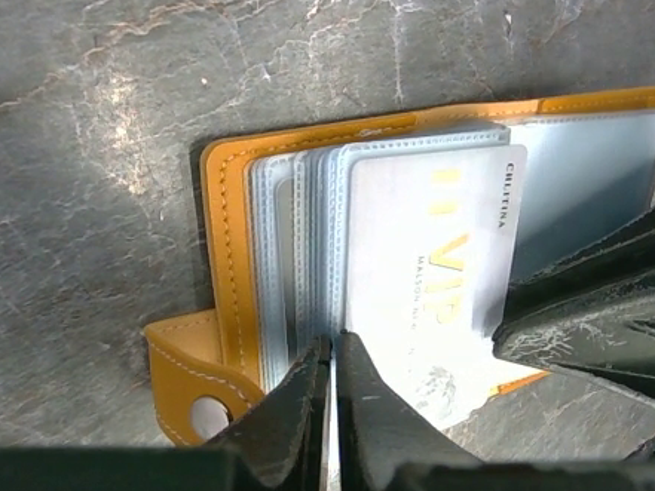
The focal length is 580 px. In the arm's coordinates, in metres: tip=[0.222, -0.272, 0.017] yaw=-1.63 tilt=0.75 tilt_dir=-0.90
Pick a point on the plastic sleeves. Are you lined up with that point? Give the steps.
Plastic sleeves: at (285, 258)
Where the gripper would land if it went straight down: (304, 332)
Gap right in the picture ≈ -0.011 m
Gap up in the picture ≈ 0.026 m
Picture right, in the arm's axes = (cos(yaw), sin(yaw)) = (cos(-1.63), sin(-1.63)) = (-0.059, -0.998)
Picture up, in the arm's axes = (-sin(yaw), cos(yaw)) = (0.998, -0.059)
Move = gap right × picture right + gap up × picture up = -0.011 × (-0.059, -0.998) + 0.026 × (0.998, -0.059) = (0.027, 0.009) m
Goal = tip + move = (0.222, -0.272) + (0.027, 0.009) = (0.249, -0.263) m
Distance to move = √(0.027² + 0.009²) = 0.028 m
Lined up (within 0.02 m)? 0.028 ≥ 0.02, so no
